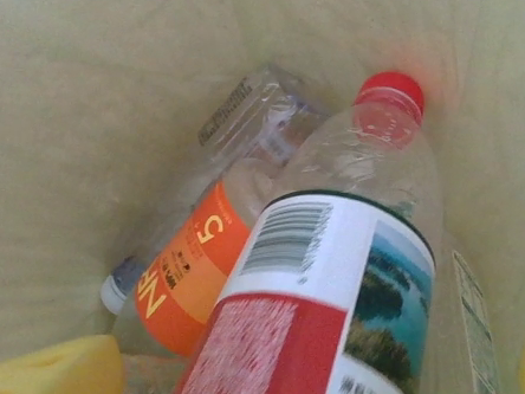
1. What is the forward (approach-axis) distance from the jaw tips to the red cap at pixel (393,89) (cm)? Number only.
13.3
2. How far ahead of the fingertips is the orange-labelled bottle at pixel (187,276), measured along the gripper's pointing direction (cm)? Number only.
9.6
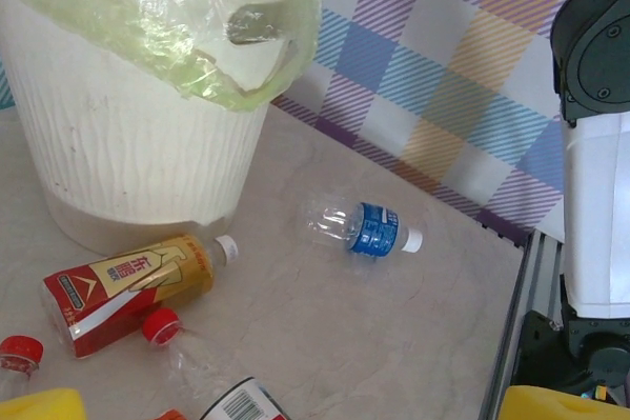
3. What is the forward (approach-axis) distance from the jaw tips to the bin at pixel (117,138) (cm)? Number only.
25.7
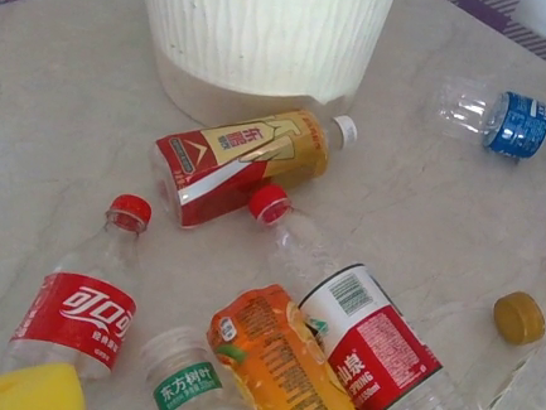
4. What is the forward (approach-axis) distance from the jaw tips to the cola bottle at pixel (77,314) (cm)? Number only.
16.9
